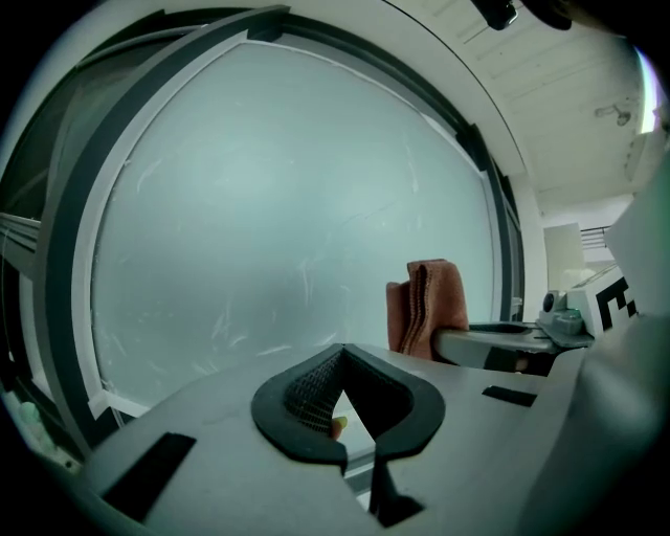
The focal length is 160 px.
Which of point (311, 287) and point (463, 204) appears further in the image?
point (463, 204)

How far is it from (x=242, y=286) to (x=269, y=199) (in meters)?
0.171

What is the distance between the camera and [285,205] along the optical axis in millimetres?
291

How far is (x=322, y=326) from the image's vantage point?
12.12 inches

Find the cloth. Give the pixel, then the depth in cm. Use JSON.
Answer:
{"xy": [429, 305], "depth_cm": 12.5}

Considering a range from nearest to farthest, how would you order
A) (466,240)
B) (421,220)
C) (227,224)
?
(227,224) → (421,220) → (466,240)

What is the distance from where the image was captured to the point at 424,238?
1.489 ft

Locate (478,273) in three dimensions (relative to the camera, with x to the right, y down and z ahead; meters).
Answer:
(0.719, 0.035, 0.644)

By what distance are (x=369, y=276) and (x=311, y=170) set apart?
27.5cm

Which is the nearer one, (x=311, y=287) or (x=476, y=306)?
(x=311, y=287)

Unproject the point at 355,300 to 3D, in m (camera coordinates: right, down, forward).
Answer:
(0.040, 0.075, 0.341)

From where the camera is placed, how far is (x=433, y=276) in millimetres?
127

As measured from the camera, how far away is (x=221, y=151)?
0.784 feet

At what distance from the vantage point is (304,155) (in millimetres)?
311

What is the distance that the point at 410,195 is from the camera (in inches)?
17.42

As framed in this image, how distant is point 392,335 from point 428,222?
1.512 feet

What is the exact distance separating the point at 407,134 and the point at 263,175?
1.878 ft

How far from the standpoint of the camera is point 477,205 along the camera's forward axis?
2.332 feet
